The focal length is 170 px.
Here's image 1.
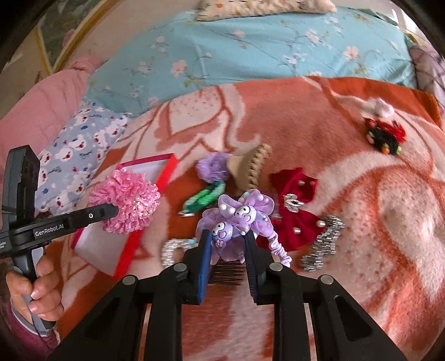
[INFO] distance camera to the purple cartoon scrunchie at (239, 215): 121 mm.
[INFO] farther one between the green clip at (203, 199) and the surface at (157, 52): The surface at (157, 52).
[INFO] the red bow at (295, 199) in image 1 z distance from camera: 202 mm.
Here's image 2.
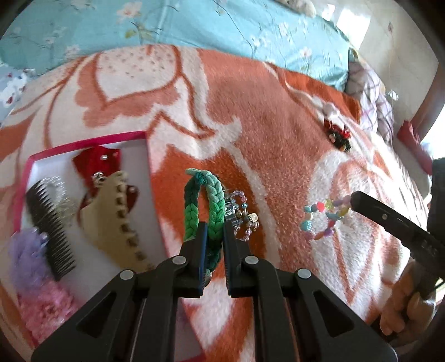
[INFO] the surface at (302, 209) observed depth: 229 mm.
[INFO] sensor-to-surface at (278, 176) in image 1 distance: 239 mm.
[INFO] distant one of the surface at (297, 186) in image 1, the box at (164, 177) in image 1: The box at (164, 177) in image 1.
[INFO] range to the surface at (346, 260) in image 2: 177 mm.
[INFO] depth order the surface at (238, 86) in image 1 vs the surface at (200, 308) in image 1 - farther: The surface at (238, 86) in image 1.
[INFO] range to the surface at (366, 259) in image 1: 121 mm.
